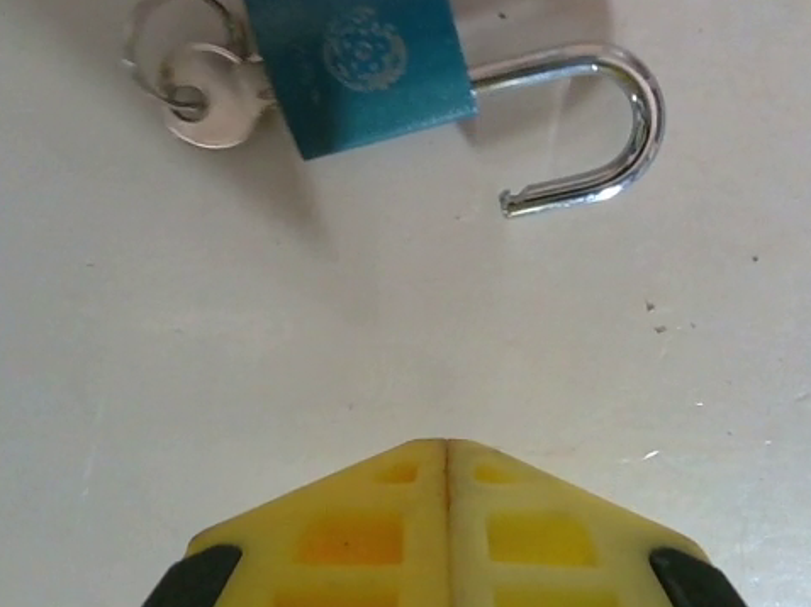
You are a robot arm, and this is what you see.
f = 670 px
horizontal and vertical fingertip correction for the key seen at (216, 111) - left: 3.3 centimeters, up: 4.6 centimeters
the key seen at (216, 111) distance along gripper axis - 2.2 centimeters
